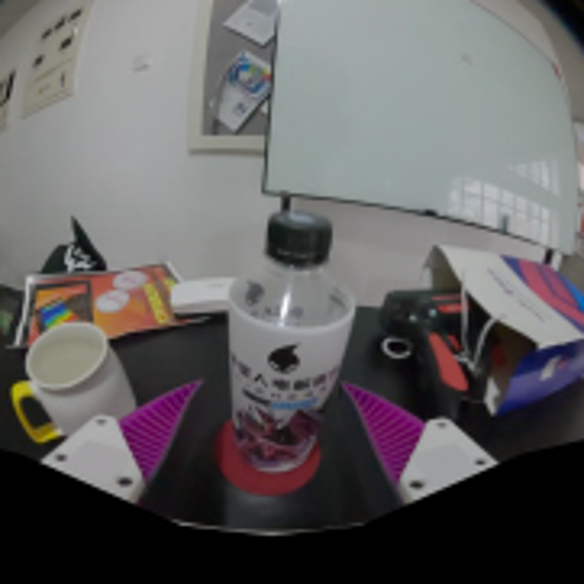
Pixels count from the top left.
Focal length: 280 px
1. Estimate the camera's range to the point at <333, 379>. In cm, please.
About 15.3 cm.
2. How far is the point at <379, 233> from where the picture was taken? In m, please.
About 1.089 m.
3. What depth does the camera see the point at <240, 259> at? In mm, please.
About 1210 mm.
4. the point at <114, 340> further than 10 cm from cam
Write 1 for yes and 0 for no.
1
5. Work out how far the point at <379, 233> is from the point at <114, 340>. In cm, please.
About 101.8 cm.
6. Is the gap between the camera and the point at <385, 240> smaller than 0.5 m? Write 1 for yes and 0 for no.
0
